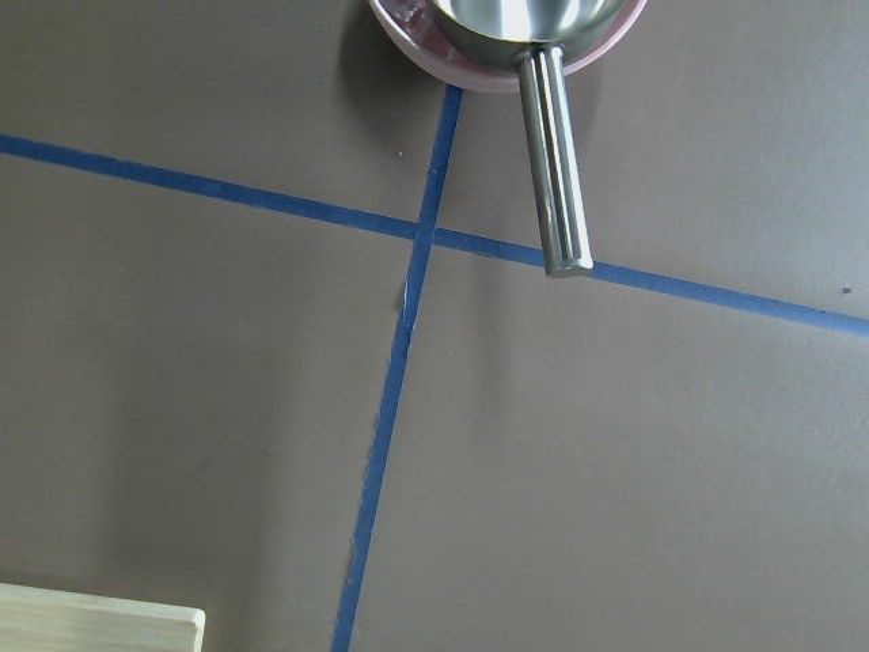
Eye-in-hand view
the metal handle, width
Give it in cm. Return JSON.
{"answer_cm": 1.7}
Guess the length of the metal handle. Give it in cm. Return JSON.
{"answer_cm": 9.5}
